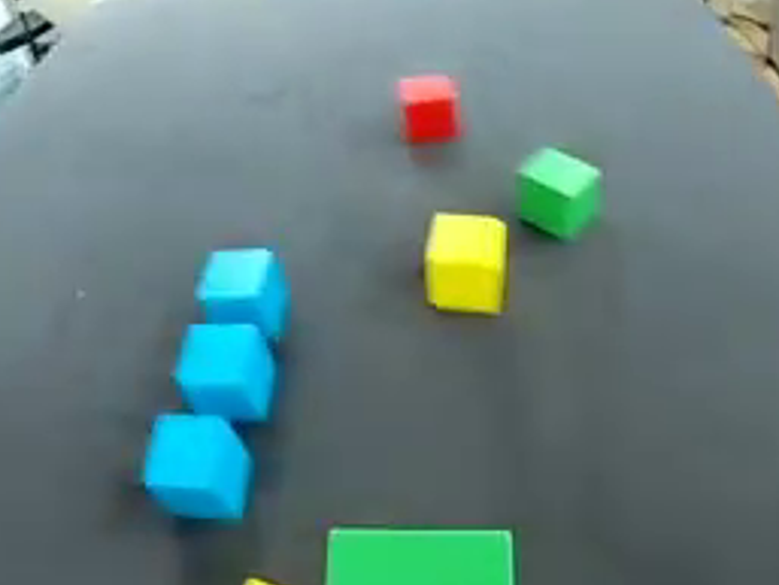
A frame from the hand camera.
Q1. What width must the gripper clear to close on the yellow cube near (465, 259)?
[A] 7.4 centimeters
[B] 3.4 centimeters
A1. B

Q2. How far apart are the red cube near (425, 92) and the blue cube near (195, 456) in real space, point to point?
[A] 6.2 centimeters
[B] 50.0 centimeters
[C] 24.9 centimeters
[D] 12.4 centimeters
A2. C

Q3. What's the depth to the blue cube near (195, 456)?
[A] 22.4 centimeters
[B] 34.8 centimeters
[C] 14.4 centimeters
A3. A

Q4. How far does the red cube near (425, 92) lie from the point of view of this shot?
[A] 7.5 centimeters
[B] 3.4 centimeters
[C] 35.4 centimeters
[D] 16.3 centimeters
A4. C

